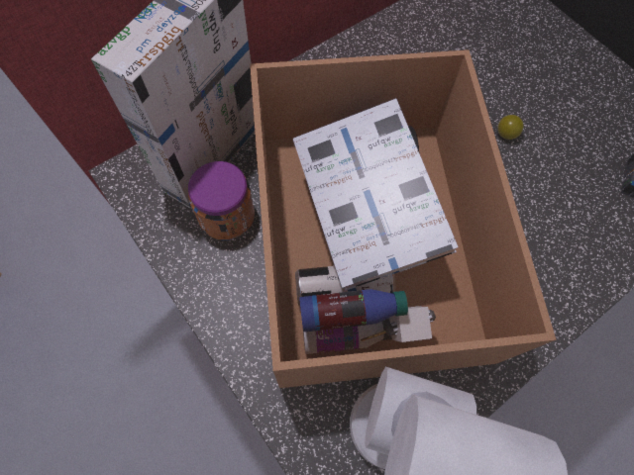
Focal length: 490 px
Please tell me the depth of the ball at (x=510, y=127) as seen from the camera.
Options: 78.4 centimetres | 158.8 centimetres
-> 78.4 centimetres
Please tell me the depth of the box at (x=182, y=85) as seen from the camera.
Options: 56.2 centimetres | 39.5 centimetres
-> 56.2 centimetres
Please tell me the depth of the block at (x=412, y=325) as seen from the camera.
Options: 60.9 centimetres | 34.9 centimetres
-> 60.9 centimetres
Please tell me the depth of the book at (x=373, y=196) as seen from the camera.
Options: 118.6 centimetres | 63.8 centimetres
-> 63.8 centimetres
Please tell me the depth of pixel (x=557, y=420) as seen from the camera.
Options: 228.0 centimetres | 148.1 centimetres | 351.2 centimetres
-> 148.1 centimetres
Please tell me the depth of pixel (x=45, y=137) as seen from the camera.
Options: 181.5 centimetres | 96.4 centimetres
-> 181.5 centimetres
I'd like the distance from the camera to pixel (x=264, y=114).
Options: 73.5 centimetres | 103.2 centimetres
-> 73.5 centimetres
